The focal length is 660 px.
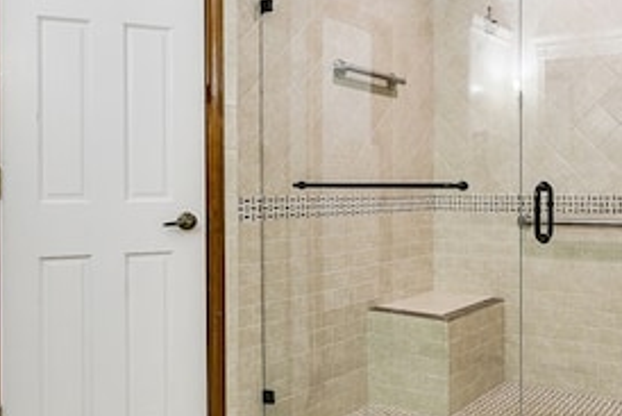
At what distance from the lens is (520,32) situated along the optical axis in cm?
279

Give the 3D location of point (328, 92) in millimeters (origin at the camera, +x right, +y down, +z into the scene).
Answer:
(91, -501, 2871)

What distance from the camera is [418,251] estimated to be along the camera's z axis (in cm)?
316

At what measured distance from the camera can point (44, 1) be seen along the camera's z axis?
90.9 inches

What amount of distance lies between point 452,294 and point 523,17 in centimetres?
133

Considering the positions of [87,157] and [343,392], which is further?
[343,392]

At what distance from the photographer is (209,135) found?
8.15 feet

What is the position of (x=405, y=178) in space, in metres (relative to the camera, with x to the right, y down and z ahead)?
(0.45, -0.14, 3.05)

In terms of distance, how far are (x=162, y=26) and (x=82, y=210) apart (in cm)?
68

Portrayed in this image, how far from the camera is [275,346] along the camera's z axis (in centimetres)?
271

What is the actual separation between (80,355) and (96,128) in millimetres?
750

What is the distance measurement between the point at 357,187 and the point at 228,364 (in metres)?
0.92

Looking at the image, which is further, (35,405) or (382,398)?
(382,398)

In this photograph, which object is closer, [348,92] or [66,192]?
[66,192]

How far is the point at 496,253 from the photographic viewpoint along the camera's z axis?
9.62 feet

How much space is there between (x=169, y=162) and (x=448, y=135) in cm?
124

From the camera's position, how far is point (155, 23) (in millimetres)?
2419

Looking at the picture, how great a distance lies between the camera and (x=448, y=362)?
2796mm

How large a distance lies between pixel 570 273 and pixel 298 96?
56.2 inches

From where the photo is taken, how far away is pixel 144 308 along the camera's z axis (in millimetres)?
2460

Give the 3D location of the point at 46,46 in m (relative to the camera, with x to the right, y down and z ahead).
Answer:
(-0.81, -0.52, 2.32)
